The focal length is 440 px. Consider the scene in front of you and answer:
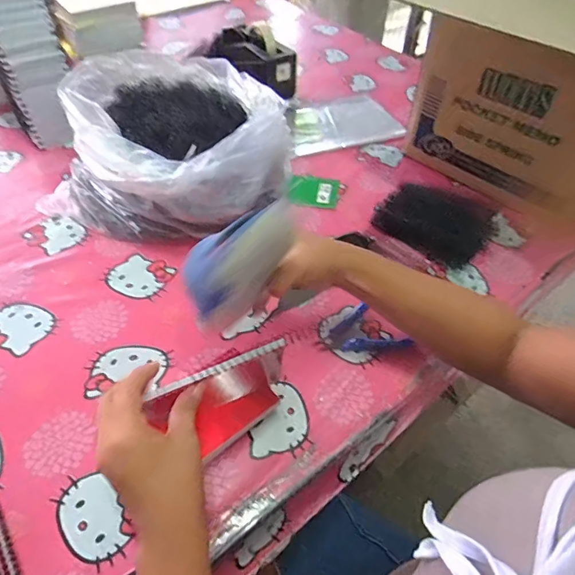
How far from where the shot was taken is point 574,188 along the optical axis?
2.158 feet

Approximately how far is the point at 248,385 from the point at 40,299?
31.1cm

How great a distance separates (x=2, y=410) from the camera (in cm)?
46.6

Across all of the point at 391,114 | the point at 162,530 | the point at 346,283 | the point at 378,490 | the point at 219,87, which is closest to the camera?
the point at 162,530

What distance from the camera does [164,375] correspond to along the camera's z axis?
49.5 centimetres

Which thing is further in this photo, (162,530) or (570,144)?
(570,144)

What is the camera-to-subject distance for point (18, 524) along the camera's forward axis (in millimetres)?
397

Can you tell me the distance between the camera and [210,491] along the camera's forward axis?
41.6 cm

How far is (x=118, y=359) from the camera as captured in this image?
20.08 inches

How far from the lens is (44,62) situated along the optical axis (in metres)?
0.692

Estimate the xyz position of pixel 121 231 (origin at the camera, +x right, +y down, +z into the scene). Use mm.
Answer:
(-237, -80, 631)

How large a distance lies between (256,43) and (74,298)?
66.6 cm

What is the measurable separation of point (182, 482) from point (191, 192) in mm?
349

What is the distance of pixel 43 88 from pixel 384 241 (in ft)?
1.957

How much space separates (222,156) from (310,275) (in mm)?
229

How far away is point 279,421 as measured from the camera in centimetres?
46.4

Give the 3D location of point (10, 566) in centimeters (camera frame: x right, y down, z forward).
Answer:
(-22.3, 22.5, 35.5)

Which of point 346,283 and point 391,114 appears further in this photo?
point 391,114

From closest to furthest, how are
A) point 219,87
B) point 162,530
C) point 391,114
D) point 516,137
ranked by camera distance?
1. point 162,530
2. point 516,137
3. point 219,87
4. point 391,114

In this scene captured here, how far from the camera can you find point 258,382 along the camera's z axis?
446 millimetres

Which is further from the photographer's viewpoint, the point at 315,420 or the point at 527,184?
the point at 527,184

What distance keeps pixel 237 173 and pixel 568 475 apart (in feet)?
1.535

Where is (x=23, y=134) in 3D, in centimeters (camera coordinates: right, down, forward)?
(-48.8, -28.3, 81.4)
